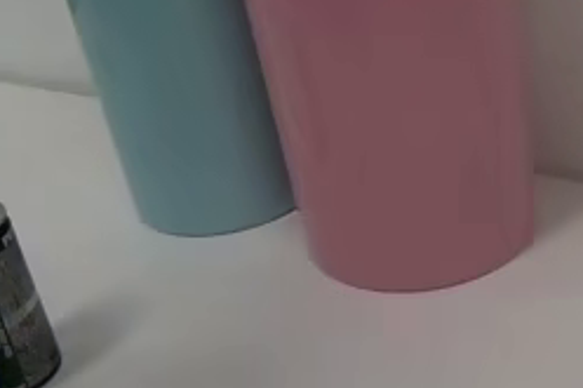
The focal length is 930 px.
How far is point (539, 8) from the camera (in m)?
0.589
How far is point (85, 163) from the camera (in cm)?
78.7
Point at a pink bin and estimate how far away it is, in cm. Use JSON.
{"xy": [386, 34], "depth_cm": 47.0}
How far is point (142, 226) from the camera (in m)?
0.668
